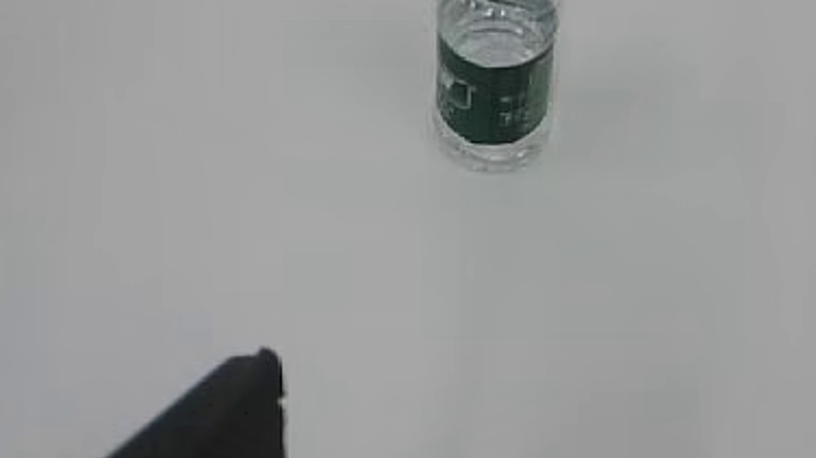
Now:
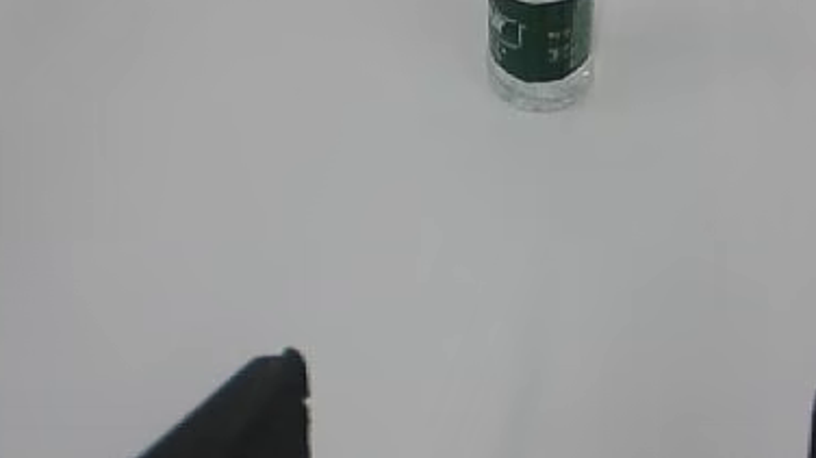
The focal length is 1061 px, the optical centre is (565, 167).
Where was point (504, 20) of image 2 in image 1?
[453, 79]
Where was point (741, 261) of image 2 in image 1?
[695, 360]
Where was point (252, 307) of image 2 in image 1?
[152, 391]
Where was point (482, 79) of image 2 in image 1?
[428, 133]
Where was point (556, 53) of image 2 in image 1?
[509, 117]
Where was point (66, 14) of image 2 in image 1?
out of view
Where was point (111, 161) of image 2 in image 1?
[6, 208]
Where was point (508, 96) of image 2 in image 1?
[455, 155]
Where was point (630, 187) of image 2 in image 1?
[581, 267]
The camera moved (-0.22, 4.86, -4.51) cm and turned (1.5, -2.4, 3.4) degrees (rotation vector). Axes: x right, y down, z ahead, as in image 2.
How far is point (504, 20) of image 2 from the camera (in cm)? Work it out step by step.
In image 1: (453, 79)
Lens distortion: small
Corrected for the turn = (453, 79) rotated by (-1.5, 2.4, -3.4) degrees = (494, 113)
Disparity in y = 113 - 20 = 93 px
Pixels from centre = 113 - 167 = -54 px
Depth = (focal length * move down - pixels from centre * move ahead) / disparity = (1061 * 4.86 - (-54) * (-4.51)) / 93 = (5156.46 - 243.54) / 93 = 4912.92 / 93 = 52.8 cm
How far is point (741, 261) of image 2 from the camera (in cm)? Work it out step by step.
In image 1: (695, 360)
Lens distortion: small
Corrected for the turn = (695, 360) rotated by (-1.5, 2.4, -3.4) degrees = (753, 381)
Disparity in y = 381 - 261 = 120 px
Pixels from centre = 381 - 167 = 214 px
Depth = (focal length * move down - pixels from centre * move ahead) / disparity = (1061 * 4.86 - 214 * (-4.51)) / 120 = (5156.46 - (-965.14)) / 120 = 6121.6 / 120 = 51.0 cm
